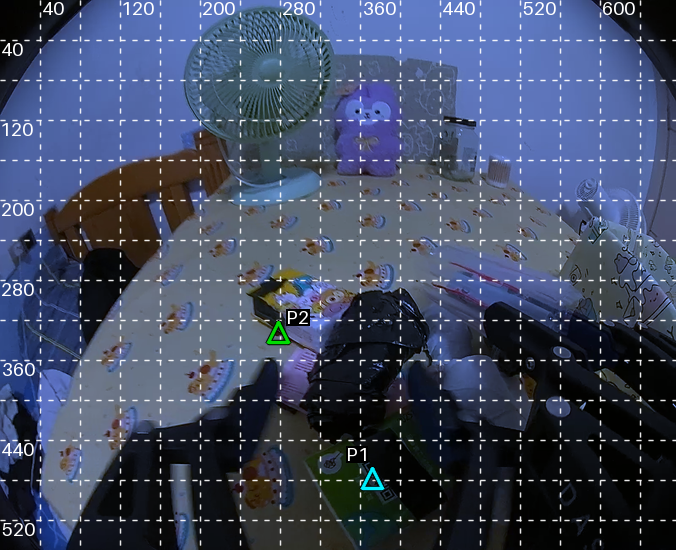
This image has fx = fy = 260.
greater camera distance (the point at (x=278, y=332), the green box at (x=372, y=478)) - The point at (x=278, y=332)
